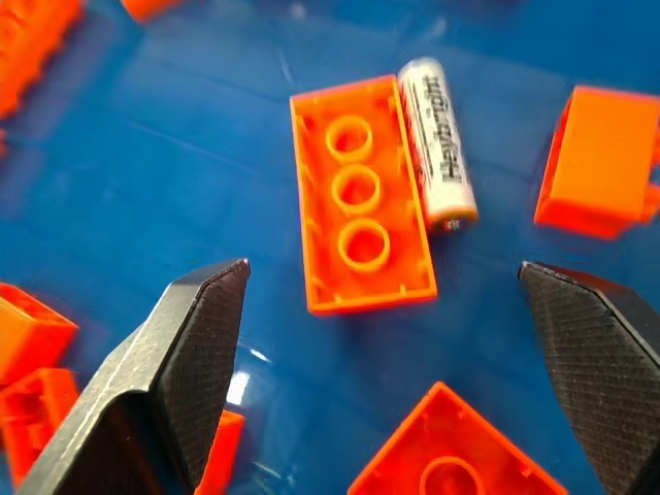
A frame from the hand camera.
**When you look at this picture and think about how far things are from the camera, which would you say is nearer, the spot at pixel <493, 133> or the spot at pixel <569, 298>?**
the spot at pixel <569, 298>

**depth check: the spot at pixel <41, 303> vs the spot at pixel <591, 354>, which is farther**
the spot at pixel <41, 303>

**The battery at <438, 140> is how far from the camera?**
11 cm

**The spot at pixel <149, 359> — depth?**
6 cm

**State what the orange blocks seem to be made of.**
plastic

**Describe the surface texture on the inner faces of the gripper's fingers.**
The inner faces are dark and covered in a fine, bumpy grid-like texture.

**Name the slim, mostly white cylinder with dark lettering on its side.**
a battery

